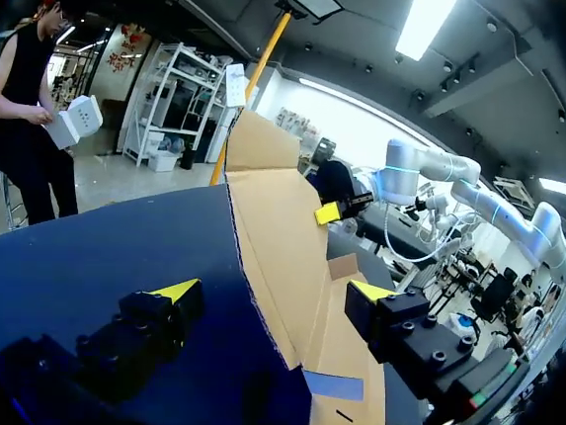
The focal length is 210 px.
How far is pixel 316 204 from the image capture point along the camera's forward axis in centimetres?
31.7

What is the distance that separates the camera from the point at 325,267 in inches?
10.94

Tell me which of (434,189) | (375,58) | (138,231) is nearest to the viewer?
(138,231)

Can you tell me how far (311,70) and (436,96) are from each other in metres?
2.876

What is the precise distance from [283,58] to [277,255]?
549.2cm

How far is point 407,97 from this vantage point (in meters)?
3.583

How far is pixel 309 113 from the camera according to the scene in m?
4.666

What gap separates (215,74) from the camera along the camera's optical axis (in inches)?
115.47

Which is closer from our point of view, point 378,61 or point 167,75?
point 167,75

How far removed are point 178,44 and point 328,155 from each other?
141.85 inches

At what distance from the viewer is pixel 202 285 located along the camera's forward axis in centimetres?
28.2

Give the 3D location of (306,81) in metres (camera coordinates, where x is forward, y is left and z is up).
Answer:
(4.381, -0.611, 3.207)

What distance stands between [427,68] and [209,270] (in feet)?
13.799

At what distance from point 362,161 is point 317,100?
73.08 inches

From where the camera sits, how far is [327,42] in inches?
126.77

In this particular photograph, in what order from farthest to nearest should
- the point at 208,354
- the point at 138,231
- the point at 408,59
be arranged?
the point at 408,59 > the point at 138,231 > the point at 208,354

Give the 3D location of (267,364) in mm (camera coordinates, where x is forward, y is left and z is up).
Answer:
(203, 17, -184)

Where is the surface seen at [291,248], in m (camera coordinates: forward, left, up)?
(0.182, -0.008, -0.032)

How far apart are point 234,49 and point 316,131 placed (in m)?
2.825

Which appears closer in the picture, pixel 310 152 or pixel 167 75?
pixel 167 75

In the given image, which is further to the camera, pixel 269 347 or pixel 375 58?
pixel 375 58

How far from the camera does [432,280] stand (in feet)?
5.398

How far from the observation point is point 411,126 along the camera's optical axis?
3830mm
